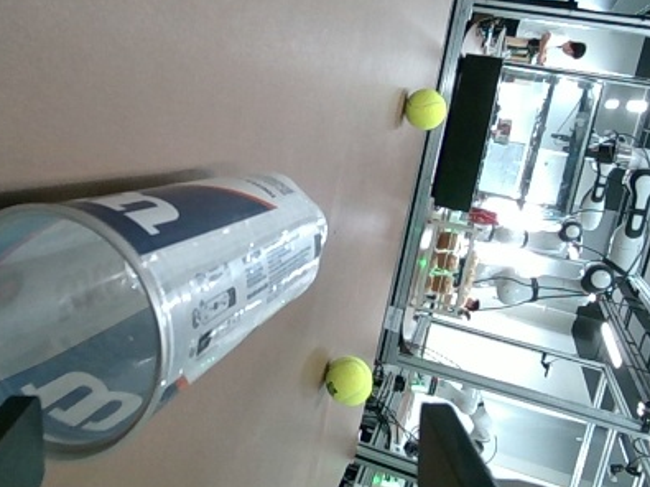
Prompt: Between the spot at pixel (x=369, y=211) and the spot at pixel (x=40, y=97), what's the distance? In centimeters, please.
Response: 76.5cm

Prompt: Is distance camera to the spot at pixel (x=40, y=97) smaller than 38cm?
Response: yes

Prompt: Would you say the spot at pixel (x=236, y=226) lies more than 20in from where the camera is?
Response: no

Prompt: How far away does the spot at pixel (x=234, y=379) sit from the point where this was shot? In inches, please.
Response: 19.6in

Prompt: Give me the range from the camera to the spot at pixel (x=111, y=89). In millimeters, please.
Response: 242mm

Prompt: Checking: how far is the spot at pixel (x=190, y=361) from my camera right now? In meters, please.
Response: 0.208m

